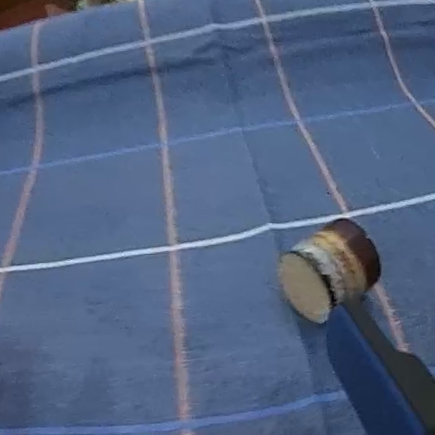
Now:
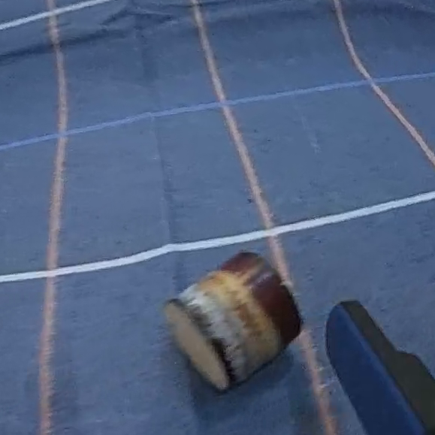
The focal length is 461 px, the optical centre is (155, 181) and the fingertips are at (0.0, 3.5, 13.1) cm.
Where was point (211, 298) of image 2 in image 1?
[318, 247]
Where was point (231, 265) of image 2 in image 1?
[329, 227]
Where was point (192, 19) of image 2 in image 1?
[268, 50]
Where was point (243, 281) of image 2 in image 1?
[339, 236]
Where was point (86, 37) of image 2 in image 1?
[179, 63]
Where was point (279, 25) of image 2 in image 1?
[339, 56]
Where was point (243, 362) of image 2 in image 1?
[343, 294]
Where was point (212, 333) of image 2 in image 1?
[322, 270]
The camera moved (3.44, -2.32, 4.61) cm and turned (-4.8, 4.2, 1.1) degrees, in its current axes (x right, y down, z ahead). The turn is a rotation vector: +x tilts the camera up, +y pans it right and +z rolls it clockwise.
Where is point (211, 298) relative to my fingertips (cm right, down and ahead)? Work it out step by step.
In image 1: (318, 247)
Lens distortion: large, but it mostly cancels out here
Without the rotation = (318, 247) rotated by (4.8, -4.2, -1.1) degrees = (281, 204)
Disparity in y = 204 − 298 = -94 px
Pixels from centre = 204 − 181 = 23 px
Depth = (focal length × move down − pixels from centre × move ahead) ÷ disparity = (461 × (-2.32) − 23 × 4.61) ÷ (-94) = (-1069.52 − 106.03) ÷ (-94) = -1175.55 ÷ (-94) = 12.5 cm
Right of the camera = (x − centre x) × depth ÷ focal length = (211 − 155) × 12.5 ÷ 461 = 1.5 cm
Down from the camera = (y − centre y) × depth ÷ focal length = (298 − 181) × 12.5 ÷ 461 = 3.2 cm
Offset = (right, down, depth) − fingertips = (1.5, 3.2, 12.5) − (0.0, 3.5, 13.1) = (1.5, -0.3, -0.6) cm
Would the fingertips close on that exact spot? yes
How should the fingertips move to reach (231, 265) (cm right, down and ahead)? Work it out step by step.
In image 1: (329, 227)
Lens distortion: large, but it mostly cancels out here
Without the rotation = (329, 227) rotated by (4.8, -4.2, -1.1) degrees = (291, 185)
Disparity in y = 185 − 265 = -80 px
Pixels from centre = 185 − 181 = 4 px
Depth = (focal length × move down − pixels from centre × move ahead) ÷ disparity = (461 × (-2.32) − 4 × 4.61) ÷ (-80) = (-1069.52 − 18.44) ÷ (-80) = -1087.96 ÷ (-80) = 13.6 cm
Right of the camera = (x − centre x) × depth ÷ focal length = (231 − 155) × 13.6 ÷ 461 = 2.2 cm
Down from the camera = (y − centre y) × depth ÷ focal length = (265 − 181) × 13.6 ÷ 461 = 2.5 cm
Offset = (right, down, depth) − fingertips = (2.2, 2.5, 13.6) − (0.0, 3.5, 13.1) = (2.2, -1.0, 0.5) cm
Would the fingertips close on that exact spot? maybe
